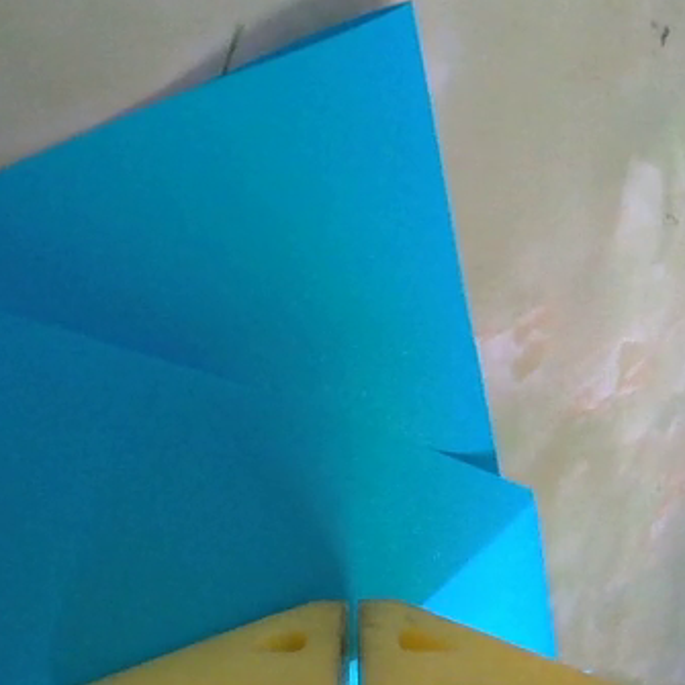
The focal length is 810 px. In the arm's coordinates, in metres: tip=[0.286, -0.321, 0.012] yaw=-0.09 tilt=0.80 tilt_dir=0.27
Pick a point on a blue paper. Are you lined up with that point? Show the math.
Blue paper: pixel (97, 399)
Where the gripper would land if lowered straight down: (350, 587)
Offset right in the image ~ -0.032 m
Offset up in the image ~ 0.031 m
Image right, in the arm's axes = (cos(yaw), sin(yaw)) = (cos(-0.09), sin(-0.09)) = (0.996, -0.090)
Image up, in the arm's axes = (-sin(yaw), cos(yaw)) = (0.090, 0.996)
Move = offset right * image right + offset up * image up = -0.032 * (0.996, -0.090) + 0.031 * (0.090, 0.996) = (-0.029, 0.034) m
Target = tip + move = (0.286, -0.321) + (-0.029, 0.034) = (0.257, -0.287) m
Length of the move = sqrt((-0.029)**2 + 0.034**2) = 0.045 m
Lined up (within 0.02 m)? 0.045 >= 0.02, so no
